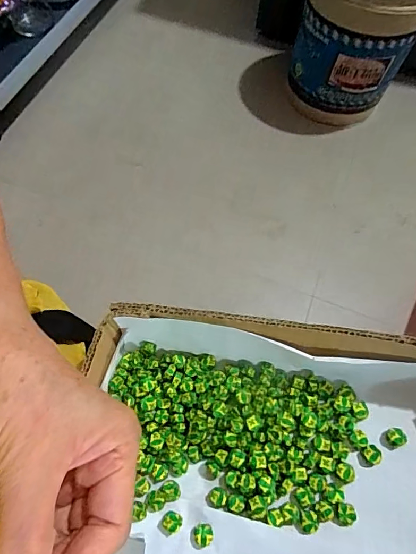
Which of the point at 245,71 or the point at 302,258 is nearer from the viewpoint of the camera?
the point at 302,258

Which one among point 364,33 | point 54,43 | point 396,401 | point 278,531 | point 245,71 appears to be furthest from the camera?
point 245,71

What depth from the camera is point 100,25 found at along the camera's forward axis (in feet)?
3.47

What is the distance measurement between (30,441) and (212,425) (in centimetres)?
17.7

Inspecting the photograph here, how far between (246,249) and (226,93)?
0.45m

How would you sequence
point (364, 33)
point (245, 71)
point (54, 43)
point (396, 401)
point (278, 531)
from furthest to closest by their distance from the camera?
point (245, 71) > point (54, 43) > point (364, 33) > point (396, 401) > point (278, 531)

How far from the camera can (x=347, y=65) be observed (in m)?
0.87

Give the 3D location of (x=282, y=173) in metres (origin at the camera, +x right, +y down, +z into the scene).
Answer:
(0.165, -0.239, 0.929)

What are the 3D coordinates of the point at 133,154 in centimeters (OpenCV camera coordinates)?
(-18.4, -29.8, 95.7)

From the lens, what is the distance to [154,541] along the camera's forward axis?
28.5 cm

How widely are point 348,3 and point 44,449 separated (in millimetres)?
917

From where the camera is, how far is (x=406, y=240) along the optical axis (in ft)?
2.94

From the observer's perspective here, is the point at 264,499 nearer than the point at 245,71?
Yes

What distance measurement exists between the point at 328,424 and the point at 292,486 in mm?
51

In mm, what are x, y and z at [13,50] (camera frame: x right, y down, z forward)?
(-427, -496, 838)

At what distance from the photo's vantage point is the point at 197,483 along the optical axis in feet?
1.00

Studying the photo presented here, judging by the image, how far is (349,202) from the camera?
915mm

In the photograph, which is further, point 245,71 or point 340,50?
point 245,71

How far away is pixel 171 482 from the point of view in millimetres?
298

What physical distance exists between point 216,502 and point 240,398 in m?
0.07

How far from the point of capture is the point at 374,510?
0.29m

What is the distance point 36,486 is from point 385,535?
238 millimetres

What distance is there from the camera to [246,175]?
0.92 m
